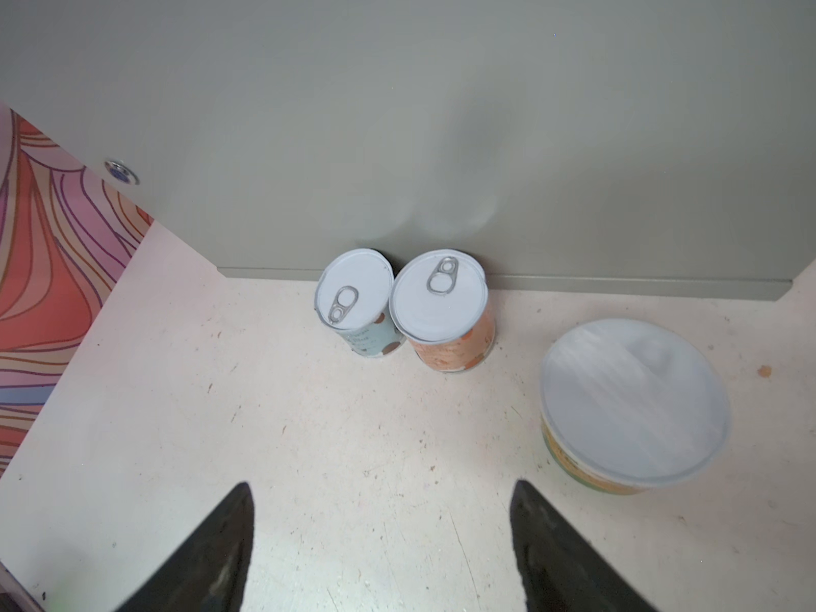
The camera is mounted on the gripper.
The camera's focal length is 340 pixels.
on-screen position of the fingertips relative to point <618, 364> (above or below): below
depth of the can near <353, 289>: 29.3 cm
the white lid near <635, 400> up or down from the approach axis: down
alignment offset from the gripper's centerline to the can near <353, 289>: 1.6 cm to the left, 3.4 cm down
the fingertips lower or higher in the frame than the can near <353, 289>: lower
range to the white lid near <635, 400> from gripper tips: 13.9 cm
